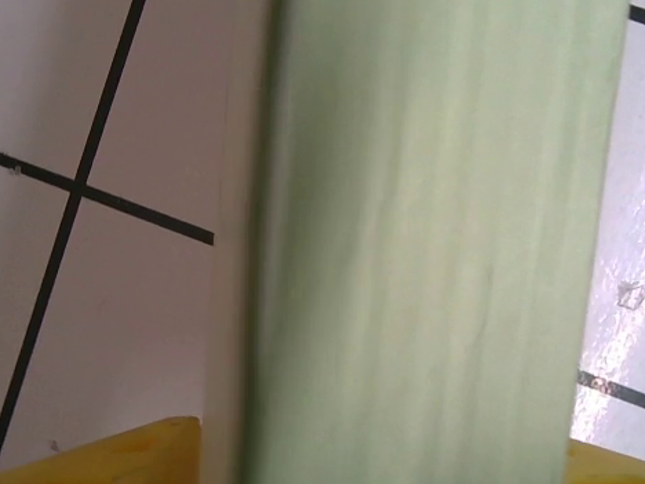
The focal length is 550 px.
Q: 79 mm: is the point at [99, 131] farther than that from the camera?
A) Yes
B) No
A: A
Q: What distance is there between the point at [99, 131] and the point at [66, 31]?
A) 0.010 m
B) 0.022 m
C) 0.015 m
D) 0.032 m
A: D
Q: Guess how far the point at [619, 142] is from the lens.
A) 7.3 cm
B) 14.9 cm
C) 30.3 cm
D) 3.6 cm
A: B
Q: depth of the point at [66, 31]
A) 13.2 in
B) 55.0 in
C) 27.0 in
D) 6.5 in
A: D
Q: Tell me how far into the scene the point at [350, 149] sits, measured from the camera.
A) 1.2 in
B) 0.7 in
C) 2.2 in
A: C
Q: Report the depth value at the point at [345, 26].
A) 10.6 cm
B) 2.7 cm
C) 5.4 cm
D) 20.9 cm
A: C
